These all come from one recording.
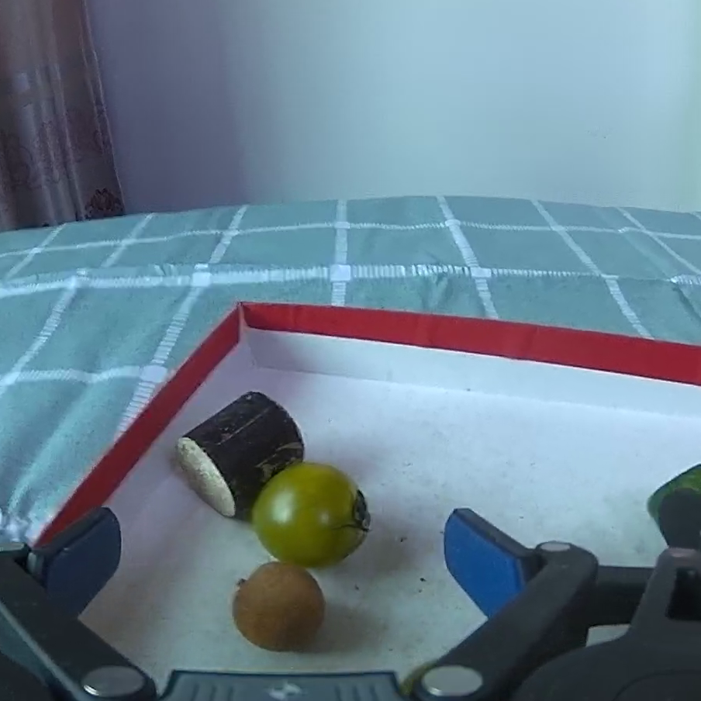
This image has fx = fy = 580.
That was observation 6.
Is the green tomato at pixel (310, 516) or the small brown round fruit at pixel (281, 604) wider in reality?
the green tomato
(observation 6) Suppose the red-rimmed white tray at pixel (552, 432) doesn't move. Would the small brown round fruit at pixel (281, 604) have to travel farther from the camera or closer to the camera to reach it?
farther
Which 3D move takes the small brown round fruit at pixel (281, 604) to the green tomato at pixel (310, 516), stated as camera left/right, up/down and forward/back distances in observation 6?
right: 0.9 centimetres, up: 2.0 centimetres, forward: 2.1 centimetres
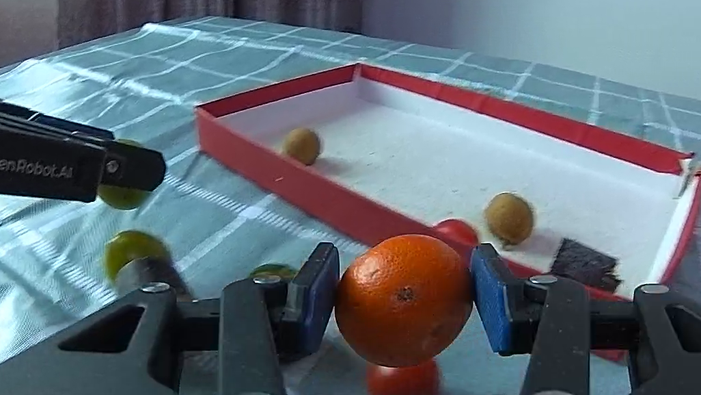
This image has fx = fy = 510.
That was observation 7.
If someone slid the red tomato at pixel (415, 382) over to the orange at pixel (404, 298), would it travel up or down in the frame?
up
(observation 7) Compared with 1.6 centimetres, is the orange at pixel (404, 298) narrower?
no
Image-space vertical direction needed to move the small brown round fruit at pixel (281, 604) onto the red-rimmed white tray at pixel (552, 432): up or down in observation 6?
up
